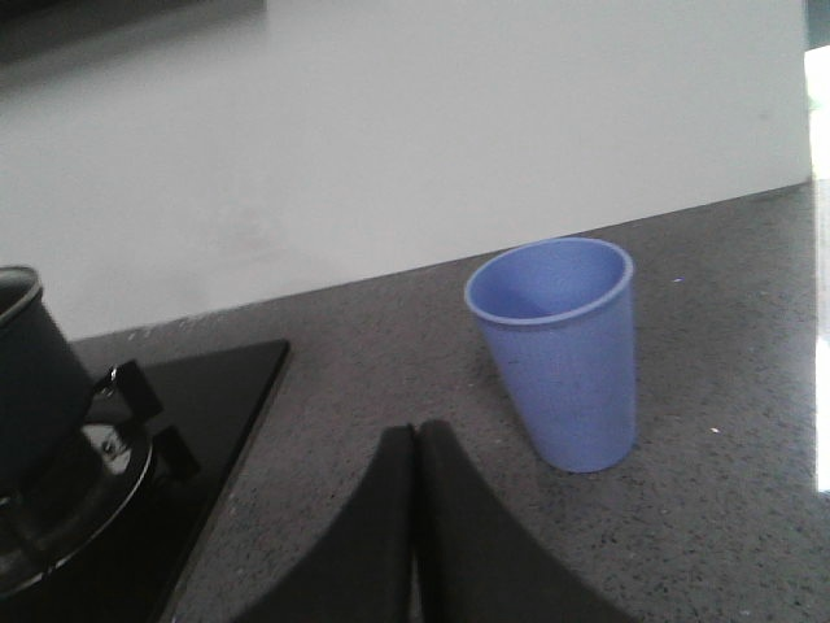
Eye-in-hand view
How far does the pale-blue cup extend at its longest, in inches? Roughly is fine.
Answer: The longest visible dimension of the pale-blue cup is 5 inches.
width check, the pale-blue cup vs 1 inch: is it wider
Write 1 for yes and 0 for no.
Answer: 1
depth of the pale-blue cup
[inches] Roughly is fine.
Answer: The z-distance from the camera to the pale-blue cup is 11 inches.
